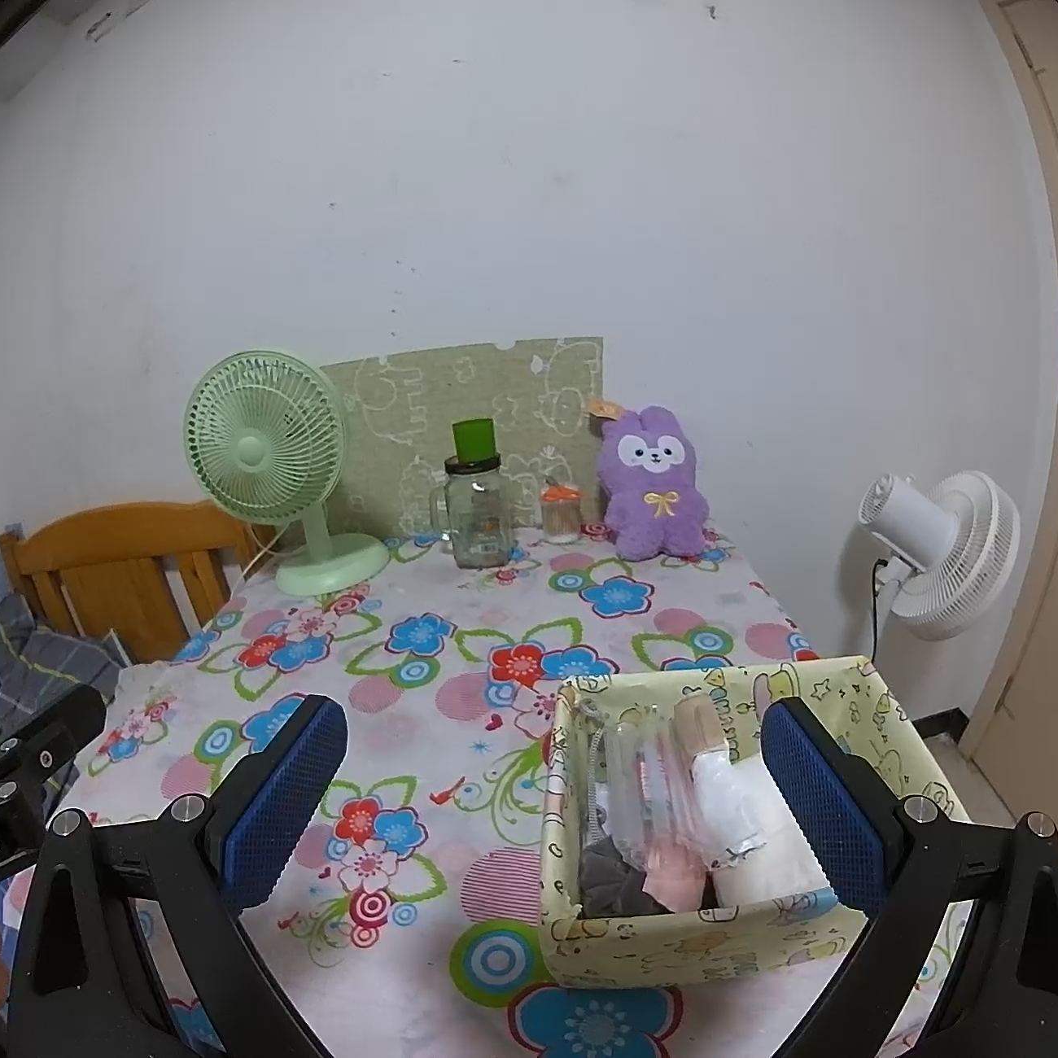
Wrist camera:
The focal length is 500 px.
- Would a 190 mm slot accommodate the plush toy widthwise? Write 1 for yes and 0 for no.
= 1
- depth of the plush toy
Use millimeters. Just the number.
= 623
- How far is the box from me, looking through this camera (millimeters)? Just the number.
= 144
